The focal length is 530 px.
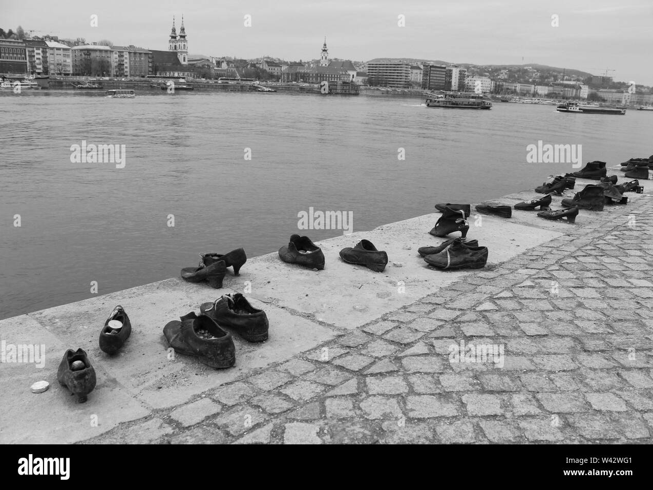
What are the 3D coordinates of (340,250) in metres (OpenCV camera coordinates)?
(0.18, 0.07, 6.77)

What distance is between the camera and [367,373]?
3.74 metres

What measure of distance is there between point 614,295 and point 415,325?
228 centimetres

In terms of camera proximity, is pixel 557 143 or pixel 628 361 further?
pixel 557 143

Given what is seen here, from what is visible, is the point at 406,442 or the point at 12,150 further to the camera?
the point at 12,150

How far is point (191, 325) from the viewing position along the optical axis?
3.94 m

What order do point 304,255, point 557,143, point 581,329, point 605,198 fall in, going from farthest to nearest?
point 557,143
point 605,198
point 304,255
point 581,329

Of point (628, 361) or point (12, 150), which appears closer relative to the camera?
point (628, 361)

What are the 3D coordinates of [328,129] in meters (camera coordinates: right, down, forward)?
(0.09, -7.12, 32.69)

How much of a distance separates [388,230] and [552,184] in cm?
570

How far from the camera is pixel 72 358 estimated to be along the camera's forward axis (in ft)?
11.5

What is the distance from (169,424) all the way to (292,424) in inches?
28.5

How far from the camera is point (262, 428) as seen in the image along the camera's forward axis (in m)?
3.07

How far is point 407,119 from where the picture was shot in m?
49.5

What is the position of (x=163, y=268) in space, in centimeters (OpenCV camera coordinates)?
(-227, 33, 734)

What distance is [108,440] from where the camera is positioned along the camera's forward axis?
2940 mm

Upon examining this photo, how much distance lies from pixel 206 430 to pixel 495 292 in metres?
3.42

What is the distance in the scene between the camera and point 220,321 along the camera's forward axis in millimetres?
4291

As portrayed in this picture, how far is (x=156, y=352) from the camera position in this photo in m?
3.98

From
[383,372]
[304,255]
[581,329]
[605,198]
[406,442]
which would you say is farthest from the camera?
[605,198]

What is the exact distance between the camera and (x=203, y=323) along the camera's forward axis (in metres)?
4.01

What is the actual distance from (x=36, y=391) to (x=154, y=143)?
795 inches

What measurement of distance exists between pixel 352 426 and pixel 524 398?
1.18m
